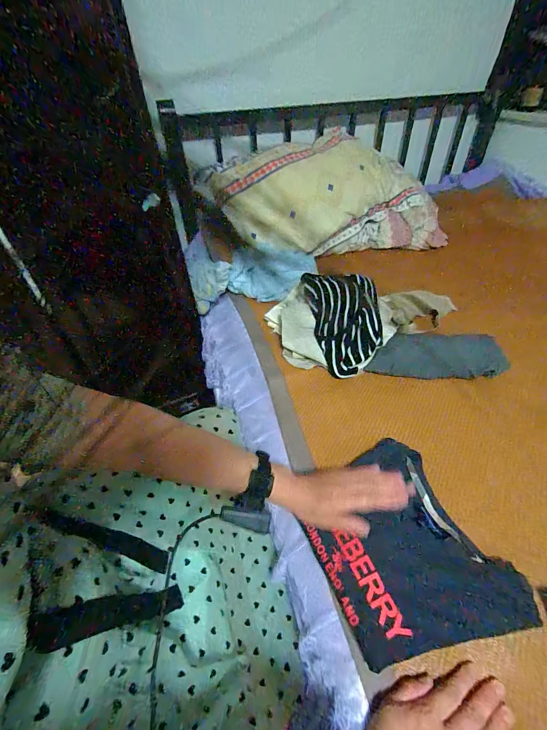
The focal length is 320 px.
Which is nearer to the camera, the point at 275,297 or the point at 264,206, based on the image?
the point at 275,297

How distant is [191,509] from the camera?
54.5 centimetres

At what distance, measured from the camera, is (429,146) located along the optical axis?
1.470 metres

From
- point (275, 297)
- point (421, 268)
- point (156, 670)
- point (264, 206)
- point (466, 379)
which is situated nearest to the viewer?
point (156, 670)

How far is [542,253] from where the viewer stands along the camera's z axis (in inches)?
40.58

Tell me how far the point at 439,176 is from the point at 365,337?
1390 mm

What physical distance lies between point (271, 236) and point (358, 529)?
3.007 ft

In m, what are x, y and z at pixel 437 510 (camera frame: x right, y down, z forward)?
(0.238, 0.211, 0.458)

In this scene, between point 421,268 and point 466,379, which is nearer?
point 466,379

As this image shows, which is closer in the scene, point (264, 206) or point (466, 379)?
point (466, 379)

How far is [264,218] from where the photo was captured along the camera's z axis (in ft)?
3.383

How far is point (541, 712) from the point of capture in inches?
12.92

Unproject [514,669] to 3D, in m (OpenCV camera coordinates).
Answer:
(0.269, 0.340, 0.352)

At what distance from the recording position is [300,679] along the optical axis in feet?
1.526

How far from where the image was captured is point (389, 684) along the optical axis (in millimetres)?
355

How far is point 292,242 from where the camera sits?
1.054 m

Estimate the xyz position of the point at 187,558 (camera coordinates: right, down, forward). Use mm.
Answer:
(-142, 318, 520)

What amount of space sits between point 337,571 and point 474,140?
5.781 ft

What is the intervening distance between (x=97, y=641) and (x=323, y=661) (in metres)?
0.278

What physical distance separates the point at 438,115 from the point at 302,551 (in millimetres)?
1702

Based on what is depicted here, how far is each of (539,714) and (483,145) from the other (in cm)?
180.4

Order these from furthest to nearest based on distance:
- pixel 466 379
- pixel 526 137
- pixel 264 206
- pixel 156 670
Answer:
pixel 526 137 > pixel 264 206 > pixel 466 379 > pixel 156 670

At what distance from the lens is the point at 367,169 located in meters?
0.989
